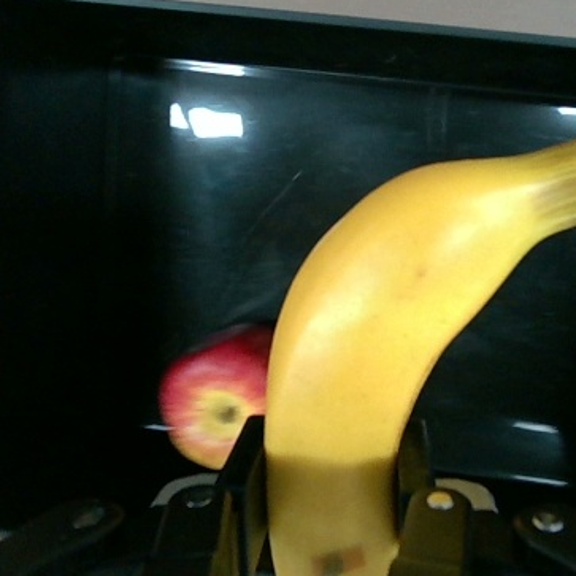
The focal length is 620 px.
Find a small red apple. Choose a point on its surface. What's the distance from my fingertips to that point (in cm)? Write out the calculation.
Where the fingertips would meet: pixel (334, 474), depth ~ 16.4 cm
Small red apple: pixel (215, 386), depth ~ 29.8 cm
Ahead = object depth - fingertip depth = 29.8 - 16.4 = 13.4 cm
Right of the fingertips ~ -6.6 cm
Down from the fingertips ~ 0.8 cm
Distance = sqrt(ahead**2 + right**2 + down**2) = sqrt(13.4**2 + (-6.6)**2 + 0.8**2) = 15.0 cm
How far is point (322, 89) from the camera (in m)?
0.335
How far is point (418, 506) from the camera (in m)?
0.117
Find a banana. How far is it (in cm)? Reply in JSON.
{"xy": [405, 270], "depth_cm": 12.8}
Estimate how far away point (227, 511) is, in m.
0.115
